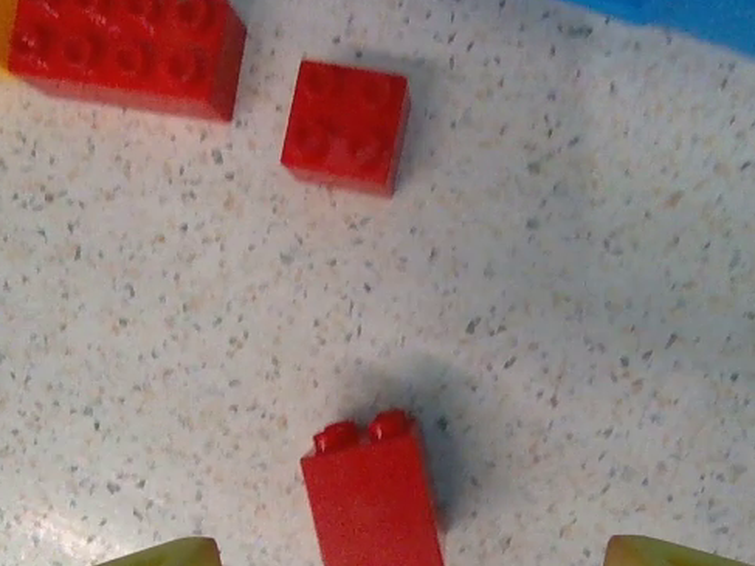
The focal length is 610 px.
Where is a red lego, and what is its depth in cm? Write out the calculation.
Pixel: (366, 483)
Endpoints: (314, 513), (429, 489)
Size in pixels = √((429 - 314)² + (513 - 489)²) = 117 px
Actual size ≈ 3.1 cm
Depth = focal length · actual size / size in pixels = 610 · 3.1 / 117 = 16.2 cm
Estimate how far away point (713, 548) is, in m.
0.184
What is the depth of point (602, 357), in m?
0.186
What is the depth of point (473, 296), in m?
0.189
